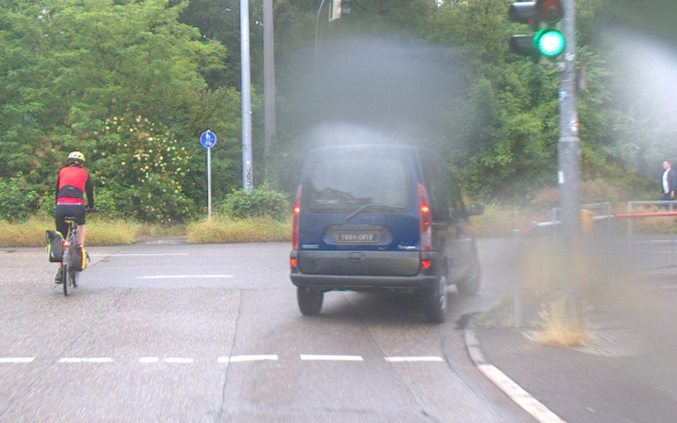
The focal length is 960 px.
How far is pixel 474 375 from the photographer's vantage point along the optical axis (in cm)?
743

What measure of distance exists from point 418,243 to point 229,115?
25.1m

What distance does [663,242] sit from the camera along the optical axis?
2031cm

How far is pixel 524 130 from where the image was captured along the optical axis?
3075 cm

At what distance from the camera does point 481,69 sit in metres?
34.8

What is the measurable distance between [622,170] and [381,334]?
82.0ft

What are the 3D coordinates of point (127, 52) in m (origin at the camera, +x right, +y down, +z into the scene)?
(-6.52, -4.67, 29.07)

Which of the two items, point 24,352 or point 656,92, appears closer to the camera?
point 24,352

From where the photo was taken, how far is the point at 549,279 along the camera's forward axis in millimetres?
13462

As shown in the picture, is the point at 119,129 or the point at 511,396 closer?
the point at 511,396

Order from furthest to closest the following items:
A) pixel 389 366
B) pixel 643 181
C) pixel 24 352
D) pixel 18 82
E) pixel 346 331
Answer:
pixel 643 181
pixel 18 82
pixel 346 331
pixel 24 352
pixel 389 366

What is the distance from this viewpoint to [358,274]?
985cm

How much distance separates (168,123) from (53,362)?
23.9 meters

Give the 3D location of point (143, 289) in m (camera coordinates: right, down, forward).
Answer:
(-2.65, 1.01, 12.88)

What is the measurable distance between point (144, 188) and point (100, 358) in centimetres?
2224

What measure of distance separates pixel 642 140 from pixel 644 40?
7.71 m

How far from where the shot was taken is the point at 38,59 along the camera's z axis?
96.2 ft

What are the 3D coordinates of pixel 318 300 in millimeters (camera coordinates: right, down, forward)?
(-228, 932, 10616)

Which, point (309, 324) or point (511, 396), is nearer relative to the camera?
point (511, 396)

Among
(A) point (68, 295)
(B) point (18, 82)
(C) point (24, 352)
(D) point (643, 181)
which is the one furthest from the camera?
(D) point (643, 181)

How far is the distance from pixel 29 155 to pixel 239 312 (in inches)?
773

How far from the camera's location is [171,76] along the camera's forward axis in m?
30.5

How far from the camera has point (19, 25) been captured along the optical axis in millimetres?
29151
